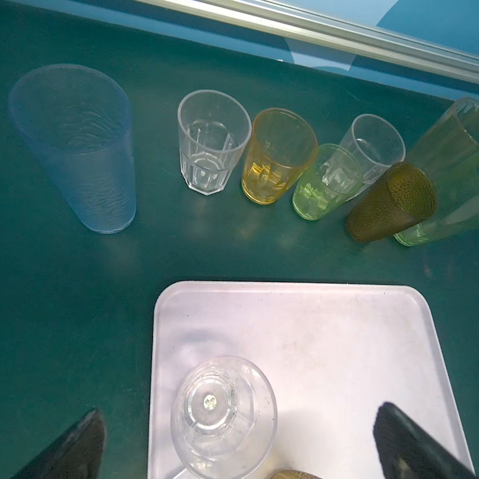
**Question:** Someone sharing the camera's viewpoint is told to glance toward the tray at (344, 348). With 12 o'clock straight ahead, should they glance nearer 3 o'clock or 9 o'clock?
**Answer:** 3 o'clock.

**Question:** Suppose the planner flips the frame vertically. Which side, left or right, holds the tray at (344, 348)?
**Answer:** Right.

